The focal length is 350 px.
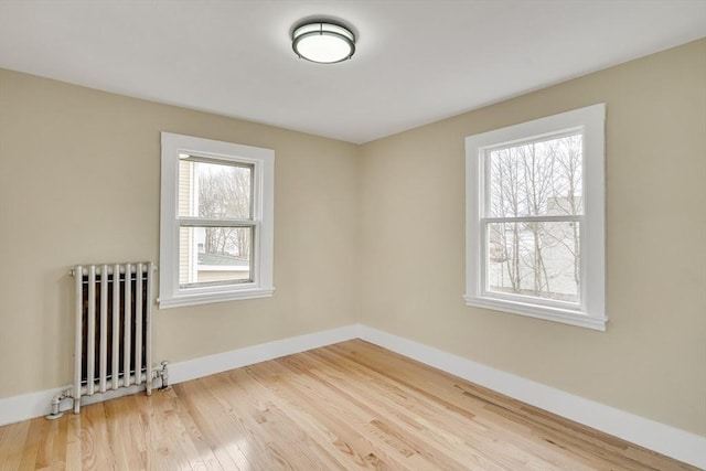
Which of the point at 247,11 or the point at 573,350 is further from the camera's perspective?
the point at 573,350

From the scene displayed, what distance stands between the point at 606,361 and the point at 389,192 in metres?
2.51

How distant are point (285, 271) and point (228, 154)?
4.41ft

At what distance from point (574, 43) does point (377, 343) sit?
3.35m

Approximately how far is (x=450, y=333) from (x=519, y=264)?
943 mm

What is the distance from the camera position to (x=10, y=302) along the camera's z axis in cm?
243

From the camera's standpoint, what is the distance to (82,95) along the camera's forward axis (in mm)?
2684

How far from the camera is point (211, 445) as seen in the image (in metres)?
2.18

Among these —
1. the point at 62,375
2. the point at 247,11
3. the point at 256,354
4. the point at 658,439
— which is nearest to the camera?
the point at 247,11

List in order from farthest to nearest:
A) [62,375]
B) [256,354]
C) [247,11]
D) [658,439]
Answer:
1. [256,354]
2. [62,375]
3. [658,439]
4. [247,11]

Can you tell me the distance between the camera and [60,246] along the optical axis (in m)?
2.60

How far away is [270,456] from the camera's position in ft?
6.83

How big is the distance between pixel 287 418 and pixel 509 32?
9.37 ft

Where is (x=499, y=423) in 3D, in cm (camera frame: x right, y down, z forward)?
(103, 132, 245)

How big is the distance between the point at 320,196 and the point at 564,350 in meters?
2.80

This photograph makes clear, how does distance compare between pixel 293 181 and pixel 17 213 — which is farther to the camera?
pixel 293 181

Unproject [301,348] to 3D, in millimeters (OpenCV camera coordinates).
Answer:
(-576, 1263, 3906)

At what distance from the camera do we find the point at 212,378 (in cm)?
318

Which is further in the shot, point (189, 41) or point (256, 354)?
point (256, 354)

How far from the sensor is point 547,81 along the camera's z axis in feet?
8.46

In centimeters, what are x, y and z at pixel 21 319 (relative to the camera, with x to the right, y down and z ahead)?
(-235, 59, 247)

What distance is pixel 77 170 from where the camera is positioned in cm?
267

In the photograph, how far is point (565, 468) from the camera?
1.98m
